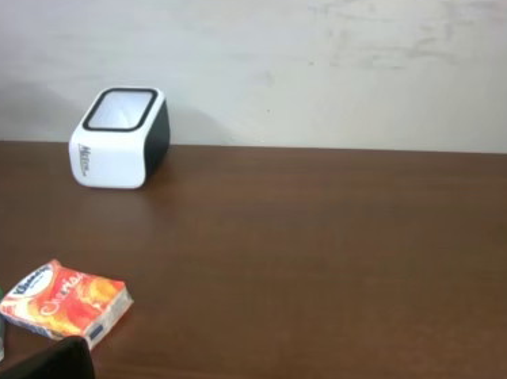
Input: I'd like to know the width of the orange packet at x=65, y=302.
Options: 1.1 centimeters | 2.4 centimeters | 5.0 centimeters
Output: 5.0 centimeters
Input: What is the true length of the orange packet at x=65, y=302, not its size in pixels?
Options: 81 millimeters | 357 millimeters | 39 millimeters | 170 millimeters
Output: 81 millimeters
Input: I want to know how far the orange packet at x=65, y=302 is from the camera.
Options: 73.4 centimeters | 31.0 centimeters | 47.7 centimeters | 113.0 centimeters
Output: 31.0 centimeters
